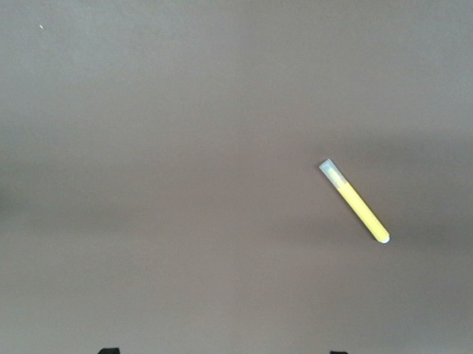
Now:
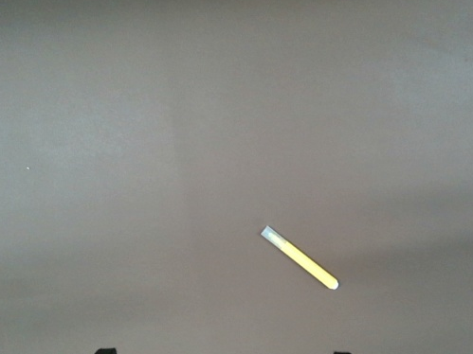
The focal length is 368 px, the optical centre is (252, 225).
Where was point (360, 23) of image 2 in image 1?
out of view
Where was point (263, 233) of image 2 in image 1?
[323, 167]
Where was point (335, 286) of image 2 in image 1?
[385, 240]
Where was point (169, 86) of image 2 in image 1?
out of view
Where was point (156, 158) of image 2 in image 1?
[213, 48]
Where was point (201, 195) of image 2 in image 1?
[259, 107]
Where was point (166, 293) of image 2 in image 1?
[194, 215]
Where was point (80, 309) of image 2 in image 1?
[89, 217]
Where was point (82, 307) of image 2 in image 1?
[93, 214]
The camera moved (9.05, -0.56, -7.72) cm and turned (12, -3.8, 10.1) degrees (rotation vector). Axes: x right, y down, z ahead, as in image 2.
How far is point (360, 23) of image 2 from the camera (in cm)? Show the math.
Same point in image 1: out of view, so can't triangulate
Estimated depth: about 45.6 cm
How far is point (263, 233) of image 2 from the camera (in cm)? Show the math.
Same point in image 1: (323, 167)
Lens distortion: small
Corrected for the turn = (323, 167) rotated by (-12, 3.8, -10.1) degrees = (343, 230)
Disparity in x = 343 - 263 = 80 px
Pixels from centre = 343 - 252 = 91 px
Depth = (focal length * move right - pixels from centre * move ahead) / disparity = (368 * 9.05 - 91 * (-7.72)) / 80 = (3330.4 - (-702.52)) / 80 = 4032.92 / 80 = 50.4 cm
